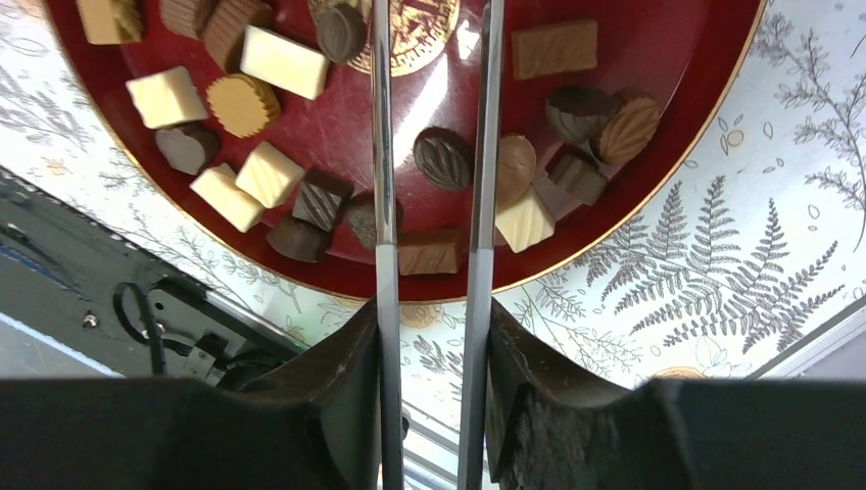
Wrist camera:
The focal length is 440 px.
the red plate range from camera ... 19.2 centimetres.
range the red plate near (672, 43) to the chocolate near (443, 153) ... 11.1 centimetres.
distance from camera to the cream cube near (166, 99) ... 21.7 centimetres.
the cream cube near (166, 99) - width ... 3.0 centimetres.
